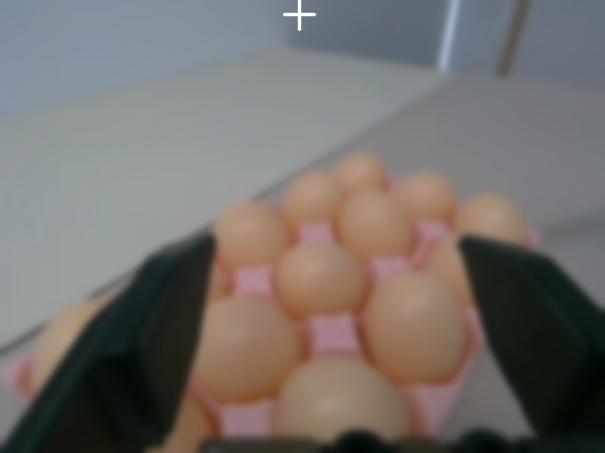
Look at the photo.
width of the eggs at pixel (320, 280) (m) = 0.039
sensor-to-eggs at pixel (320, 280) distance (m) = 0.154
